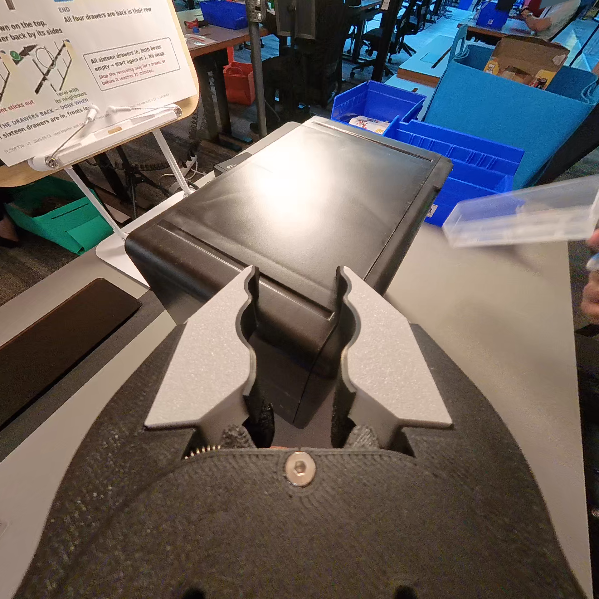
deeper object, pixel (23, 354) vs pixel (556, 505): pixel (23, 354)
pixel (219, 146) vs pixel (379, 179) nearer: pixel (379, 179)
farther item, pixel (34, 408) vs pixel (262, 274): pixel (34, 408)
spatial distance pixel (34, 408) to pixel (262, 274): 346mm
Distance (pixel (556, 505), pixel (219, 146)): 2801mm
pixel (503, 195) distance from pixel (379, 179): 203mm
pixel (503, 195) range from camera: 308mm
